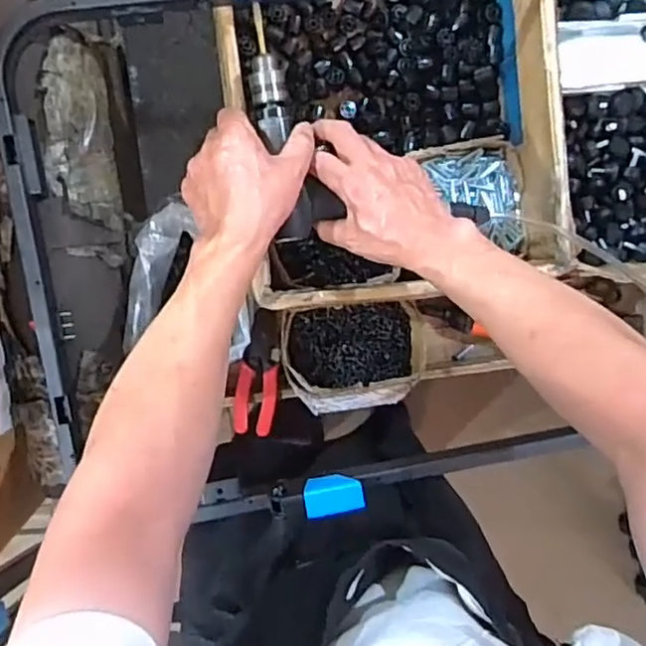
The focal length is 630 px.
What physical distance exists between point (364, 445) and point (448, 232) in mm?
641

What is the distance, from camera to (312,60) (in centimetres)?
76.7

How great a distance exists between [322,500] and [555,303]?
268mm

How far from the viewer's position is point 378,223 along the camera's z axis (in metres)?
0.558

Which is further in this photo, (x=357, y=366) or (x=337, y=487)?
(x=357, y=366)

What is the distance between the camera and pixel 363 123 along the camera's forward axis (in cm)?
78.9

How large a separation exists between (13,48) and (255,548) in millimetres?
548

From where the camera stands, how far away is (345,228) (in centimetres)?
59.2

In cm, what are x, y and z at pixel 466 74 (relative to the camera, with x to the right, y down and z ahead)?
(17.7, -30.7, 77.4)

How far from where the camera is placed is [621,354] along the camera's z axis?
45.6 cm

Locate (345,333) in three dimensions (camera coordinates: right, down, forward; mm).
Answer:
(29, 13, 805)

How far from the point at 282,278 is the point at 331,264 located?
6.7cm

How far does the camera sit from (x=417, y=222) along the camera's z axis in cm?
56.0

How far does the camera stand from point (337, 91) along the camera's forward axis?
0.788 meters

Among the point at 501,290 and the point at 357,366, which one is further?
the point at 357,366

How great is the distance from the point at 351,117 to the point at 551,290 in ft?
1.286

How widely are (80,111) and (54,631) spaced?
1.495ft

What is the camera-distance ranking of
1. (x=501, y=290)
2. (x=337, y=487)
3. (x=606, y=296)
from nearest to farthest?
1. (x=501, y=290)
2. (x=337, y=487)
3. (x=606, y=296)

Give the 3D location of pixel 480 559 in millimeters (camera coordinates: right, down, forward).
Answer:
(197, 295, 785)

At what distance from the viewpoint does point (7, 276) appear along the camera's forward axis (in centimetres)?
59.9

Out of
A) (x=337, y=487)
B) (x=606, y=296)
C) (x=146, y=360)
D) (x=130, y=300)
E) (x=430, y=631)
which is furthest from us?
(x=606, y=296)

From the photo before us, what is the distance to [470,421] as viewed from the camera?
1.585 meters

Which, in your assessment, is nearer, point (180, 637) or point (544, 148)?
point (180, 637)
